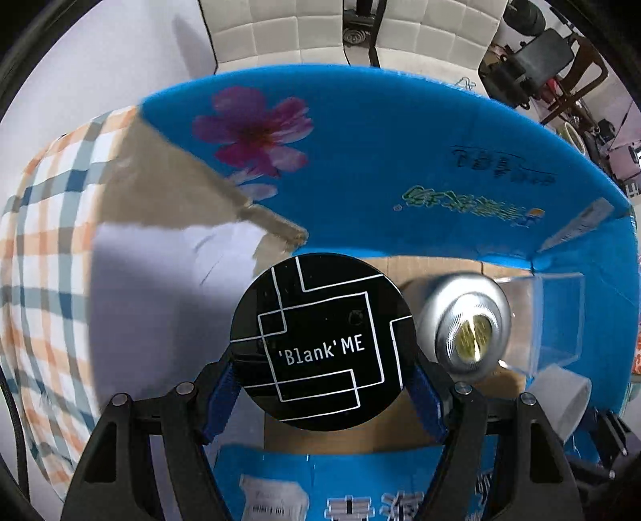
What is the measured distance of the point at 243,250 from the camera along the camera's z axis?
137mm

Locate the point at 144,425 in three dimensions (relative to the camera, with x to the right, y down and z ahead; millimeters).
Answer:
(-64, 56, 57)

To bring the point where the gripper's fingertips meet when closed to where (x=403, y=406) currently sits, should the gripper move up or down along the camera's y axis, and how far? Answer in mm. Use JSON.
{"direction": "down", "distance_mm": 68}

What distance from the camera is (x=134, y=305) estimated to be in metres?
0.077

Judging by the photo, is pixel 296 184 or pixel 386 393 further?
pixel 296 184

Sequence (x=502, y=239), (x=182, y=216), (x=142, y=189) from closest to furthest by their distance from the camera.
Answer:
(x=142, y=189) < (x=182, y=216) < (x=502, y=239)

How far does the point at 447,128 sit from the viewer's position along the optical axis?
7.7 cm

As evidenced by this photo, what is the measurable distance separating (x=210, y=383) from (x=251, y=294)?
39 mm

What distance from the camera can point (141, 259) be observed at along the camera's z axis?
0.080 metres

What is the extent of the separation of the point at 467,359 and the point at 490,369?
2.3 centimetres

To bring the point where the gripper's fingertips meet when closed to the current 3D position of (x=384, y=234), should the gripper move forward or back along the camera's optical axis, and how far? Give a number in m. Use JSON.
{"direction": "forward", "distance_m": 0.024}

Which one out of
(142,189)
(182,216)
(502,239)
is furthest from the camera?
(502,239)

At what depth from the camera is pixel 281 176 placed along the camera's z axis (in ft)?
0.360

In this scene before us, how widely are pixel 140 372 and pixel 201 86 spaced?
11.6 cm

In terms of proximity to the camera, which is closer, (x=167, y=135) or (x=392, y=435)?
(x=167, y=135)

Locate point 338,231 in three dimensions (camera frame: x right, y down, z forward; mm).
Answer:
(11, -25, 153)

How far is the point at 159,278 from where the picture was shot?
0.298 feet

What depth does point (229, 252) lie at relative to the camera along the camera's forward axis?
13.1 centimetres

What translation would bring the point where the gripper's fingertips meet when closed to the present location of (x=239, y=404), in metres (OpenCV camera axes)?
(-0.055, 0.056, 0.012)

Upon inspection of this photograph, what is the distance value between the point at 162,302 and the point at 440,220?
15.7 cm

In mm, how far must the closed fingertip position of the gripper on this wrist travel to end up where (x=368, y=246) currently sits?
71

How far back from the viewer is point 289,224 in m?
0.144

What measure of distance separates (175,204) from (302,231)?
8.0cm

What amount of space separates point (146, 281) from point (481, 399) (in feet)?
0.445

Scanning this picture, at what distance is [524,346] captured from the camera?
15.9 cm

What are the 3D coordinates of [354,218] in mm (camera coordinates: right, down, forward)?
(19, -31, 140)
